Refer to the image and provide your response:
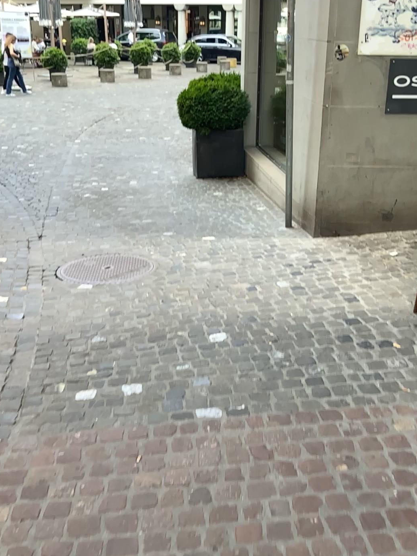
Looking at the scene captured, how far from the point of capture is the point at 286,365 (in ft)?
10.3

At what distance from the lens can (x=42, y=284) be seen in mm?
4407

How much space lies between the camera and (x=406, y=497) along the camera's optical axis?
2.17 metres

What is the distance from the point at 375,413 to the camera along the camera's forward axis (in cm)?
267

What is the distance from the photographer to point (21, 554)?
2025mm

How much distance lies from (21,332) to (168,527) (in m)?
1.88

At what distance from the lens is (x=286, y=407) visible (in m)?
2.78

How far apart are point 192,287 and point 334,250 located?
124 cm

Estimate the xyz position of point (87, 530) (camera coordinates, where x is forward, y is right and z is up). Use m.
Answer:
(2.11, -0.39, -0.83)

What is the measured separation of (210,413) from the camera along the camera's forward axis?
2.77 meters

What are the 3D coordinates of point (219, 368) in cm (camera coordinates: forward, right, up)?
(316, 6, -45)

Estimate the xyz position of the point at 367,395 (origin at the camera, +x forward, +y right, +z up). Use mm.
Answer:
(2830, 707, -523)

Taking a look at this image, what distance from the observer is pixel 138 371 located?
3.17m

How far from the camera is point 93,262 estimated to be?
15.7ft

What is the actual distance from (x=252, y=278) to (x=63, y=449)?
2.10m
